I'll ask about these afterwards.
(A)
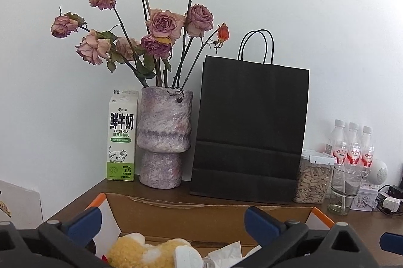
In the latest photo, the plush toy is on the left.
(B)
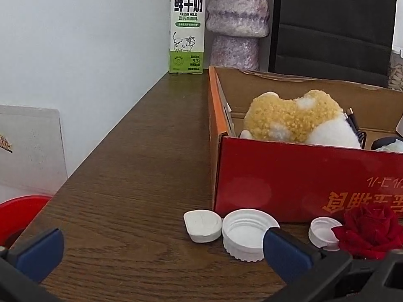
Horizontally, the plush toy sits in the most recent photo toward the right.
